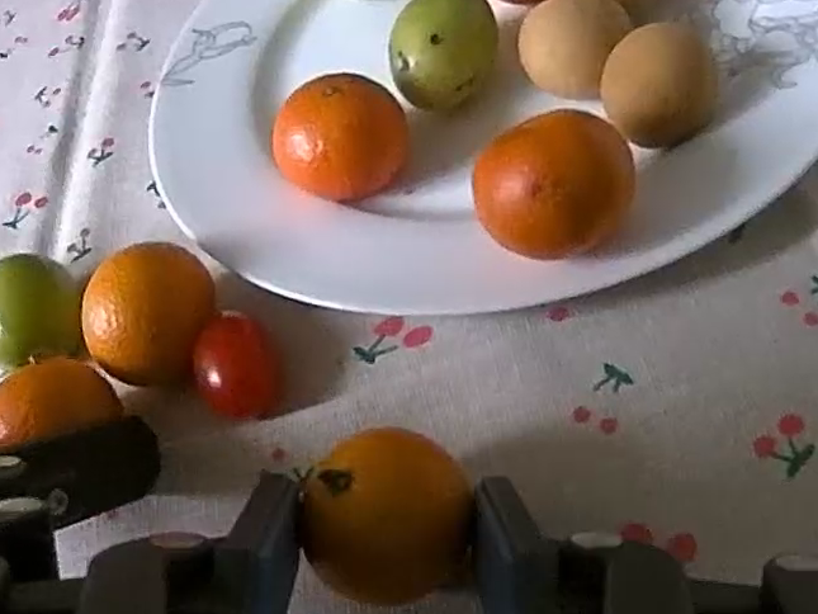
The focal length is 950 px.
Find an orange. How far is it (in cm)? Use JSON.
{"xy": [389, 497], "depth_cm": 13.6}
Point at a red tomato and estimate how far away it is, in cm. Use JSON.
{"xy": [235, 354], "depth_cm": 20.0}
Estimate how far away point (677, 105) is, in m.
0.196
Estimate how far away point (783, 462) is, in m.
0.155
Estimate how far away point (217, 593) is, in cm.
9.8
